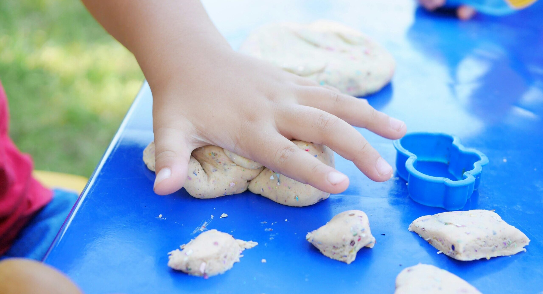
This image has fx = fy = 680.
Input: Which one is more distant from the lens: the surface at column 452, row 237 or the surface at column 336, row 51?
Output: The surface at column 336, row 51.
Input: what's the real distance the surface at column 407, row 240 to the flattened dough lump near column 245, row 174
Roughly is fine.
Output: 8cm.
Input: Find the distance between the surface at column 452, row 237 and the surface at column 336, row 51. Roughly is fine.
Output: 19cm.
